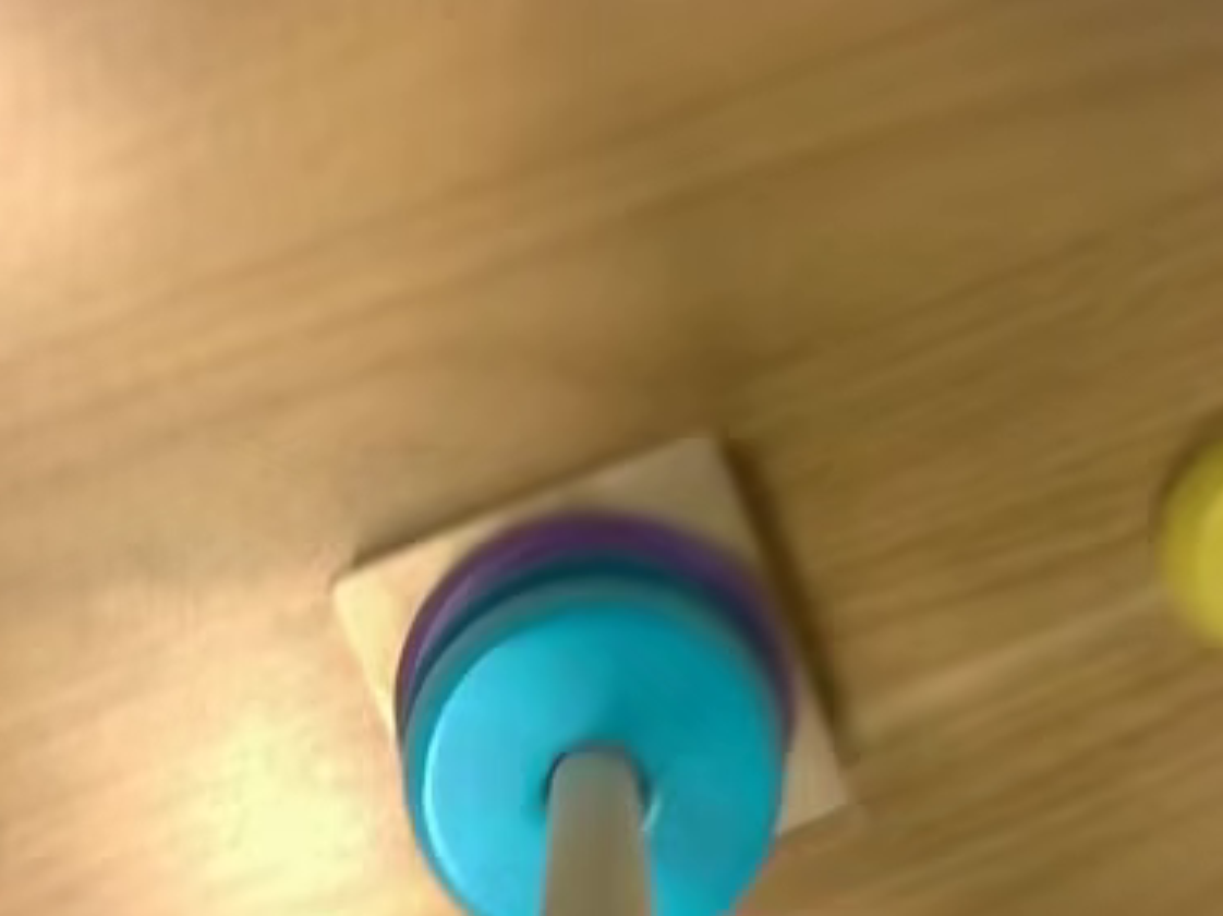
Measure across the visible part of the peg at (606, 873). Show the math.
Real span ~ 1.2 cm
Edges: (547, 873), (645, 873)
Apparent span = 645 - 547 = 98 px
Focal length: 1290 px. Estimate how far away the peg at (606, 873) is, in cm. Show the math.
Distance = focal length * real span / apparent span = 1290 * 1.2 / 98 = 15.8 cm
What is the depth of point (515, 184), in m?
0.266
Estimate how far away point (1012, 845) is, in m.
0.294
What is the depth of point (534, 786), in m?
0.207
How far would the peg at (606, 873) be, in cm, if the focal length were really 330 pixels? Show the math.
Distance = focal length * real span / apparent span = 330 * 1.2 / 98 = 4.0 cm
